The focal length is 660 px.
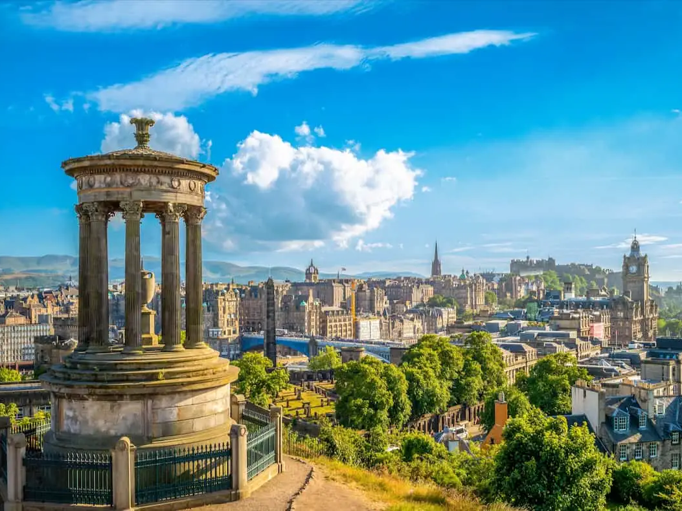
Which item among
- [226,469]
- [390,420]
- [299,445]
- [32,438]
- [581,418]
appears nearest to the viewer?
[226,469]

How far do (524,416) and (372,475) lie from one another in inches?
568

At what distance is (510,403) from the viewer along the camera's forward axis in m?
57.0

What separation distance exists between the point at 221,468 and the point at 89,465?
3.28 metres

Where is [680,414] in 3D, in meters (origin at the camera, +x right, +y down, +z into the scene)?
(22.52, 10.60, 43.11)

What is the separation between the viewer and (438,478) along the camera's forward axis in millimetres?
28874

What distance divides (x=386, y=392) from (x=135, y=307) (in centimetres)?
4100

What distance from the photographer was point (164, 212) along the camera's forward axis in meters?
20.6

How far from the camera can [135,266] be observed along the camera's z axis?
65.3ft

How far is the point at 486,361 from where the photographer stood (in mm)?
78329

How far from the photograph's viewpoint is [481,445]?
51451mm

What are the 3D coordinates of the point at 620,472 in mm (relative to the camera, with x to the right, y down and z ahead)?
(15333, 11939, 35814)

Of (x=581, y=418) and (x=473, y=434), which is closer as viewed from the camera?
(x=581, y=418)

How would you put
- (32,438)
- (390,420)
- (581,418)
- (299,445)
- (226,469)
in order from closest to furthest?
(226,469)
(32,438)
(299,445)
(581,418)
(390,420)

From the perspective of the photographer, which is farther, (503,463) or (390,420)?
(390,420)

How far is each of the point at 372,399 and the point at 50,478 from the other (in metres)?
42.1

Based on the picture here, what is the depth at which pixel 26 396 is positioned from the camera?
5422 cm

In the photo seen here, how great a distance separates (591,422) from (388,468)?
20888 mm

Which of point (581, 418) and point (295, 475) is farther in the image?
point (581, 418)

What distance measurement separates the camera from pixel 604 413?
42.7 m

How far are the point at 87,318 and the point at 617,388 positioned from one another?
133 feet

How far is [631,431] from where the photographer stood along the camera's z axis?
4199 cm

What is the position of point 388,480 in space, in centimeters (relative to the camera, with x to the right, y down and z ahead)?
(151, 711, 2083)
